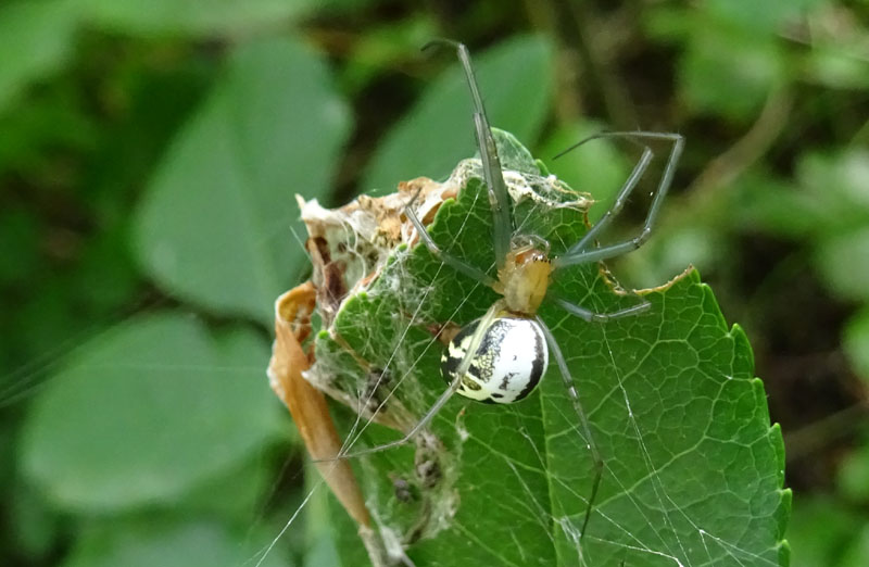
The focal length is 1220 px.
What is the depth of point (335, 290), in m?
0.046
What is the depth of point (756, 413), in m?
0.041
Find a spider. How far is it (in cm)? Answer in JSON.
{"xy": [526, 282], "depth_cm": 5.0}
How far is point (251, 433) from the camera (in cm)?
6.3
